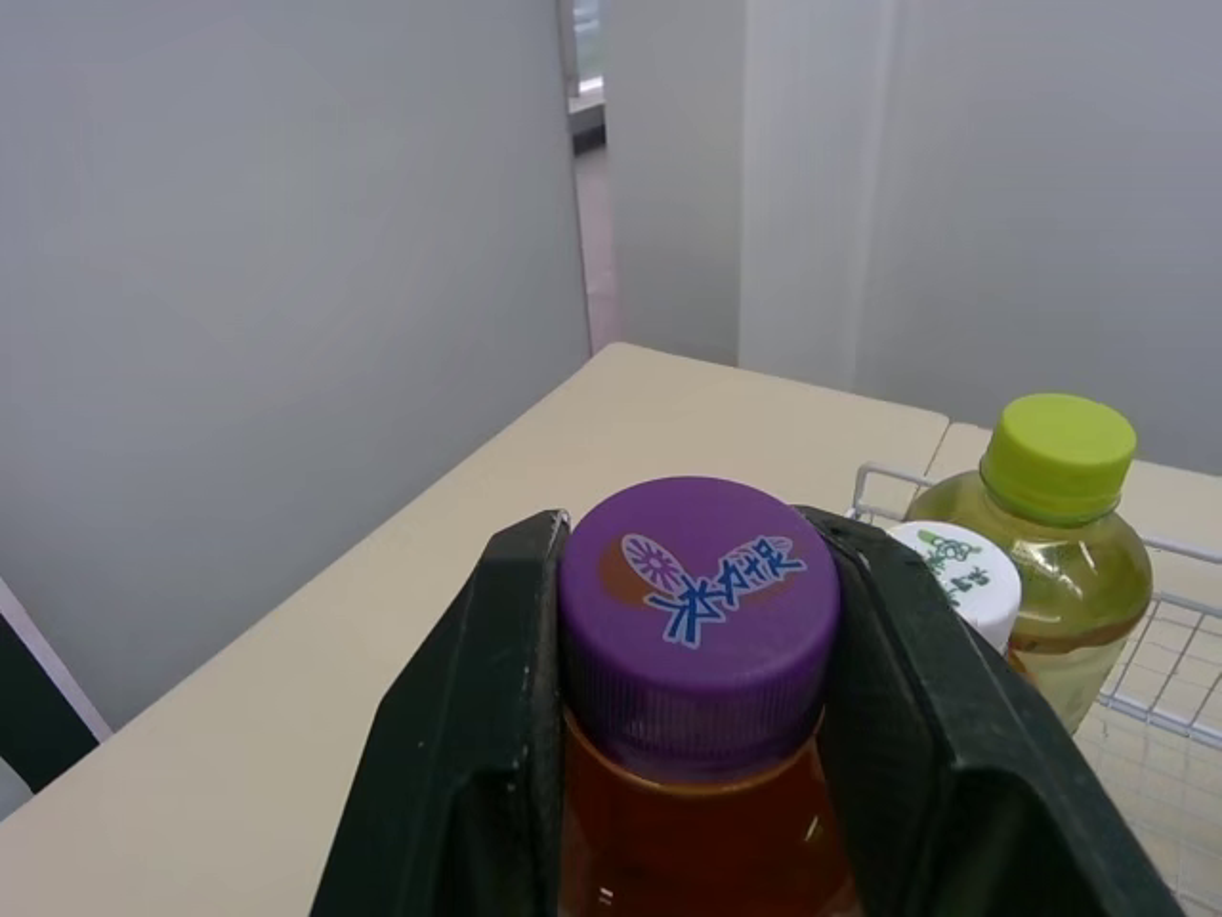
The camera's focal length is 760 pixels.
(1) If the camera were focused on the purple cap located at <697, 583>, would switching to the lime cap located at <1058, 457> mean focusing nearer? Format: JSON
Solution: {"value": "no"}
(2) If a robot sorting these two by position mixed up its rule and ordered them right-to-left instead of left-to-right, which comes first, the lime cap located at <1058, 457> or the purple cap located at <697, 583>? Format: JSON
Solution: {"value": "the lime cap"}
(3) Packing a shelf left to right in the order shown in the photo, does the lime cap located at <1058, 457> go in before or after the purple cap located at <697, 583>? Format: JSON
Solution: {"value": "after"}
